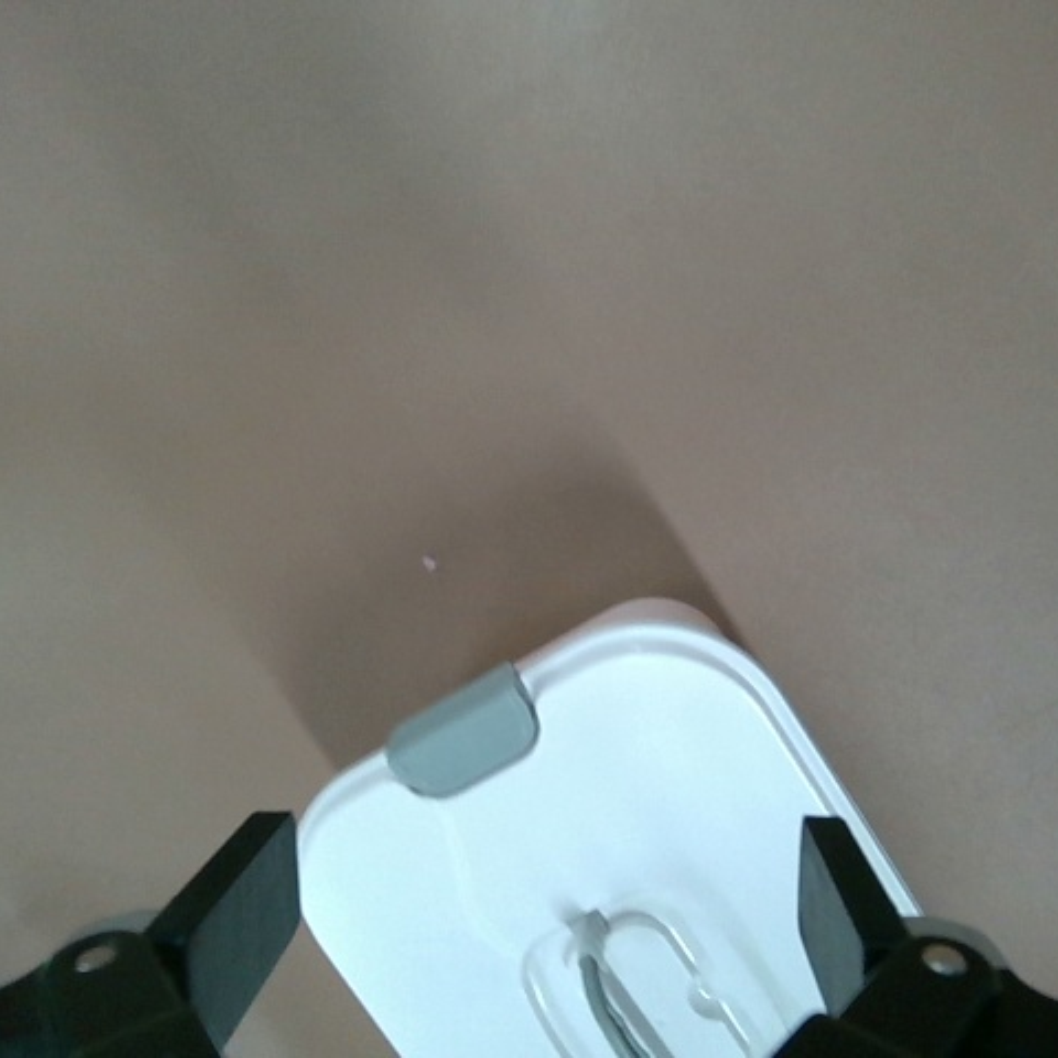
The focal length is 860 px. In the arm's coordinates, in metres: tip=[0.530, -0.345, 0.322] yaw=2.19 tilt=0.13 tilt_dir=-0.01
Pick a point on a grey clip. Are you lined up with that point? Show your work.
Grey clip: at (466, 730)
Going straight down, the gripper lands at: (627, 536)
Offset right in the image ≈ -0.058 m
Offset up in the image ≈ -0.049 m
Image right, in the arm's axes = (cos(yaw), sin(yaw)) = (cos(2.19), sin(2.19)) = (-0.580, 0.814)
Image up, in the arm's axes = (-sin(yaw), cos(yaw)) = (-0.814, -0.580)
Move = offset right × image right + offset up × image up = -0.058 × (-0.580, 0.814) + (-0.049) × (-0.814, -0.580) = (0.074, -0.019) m
Target = tip + move = (0.530, -0.345) + (0.074, -0.019) = (0.604, -0.364) m
Length of the move = √(0.074² + (-0.019)²) = 0.076 m
Lined up (within 0.02 m)? 0.076 ≥ 0.02, so no
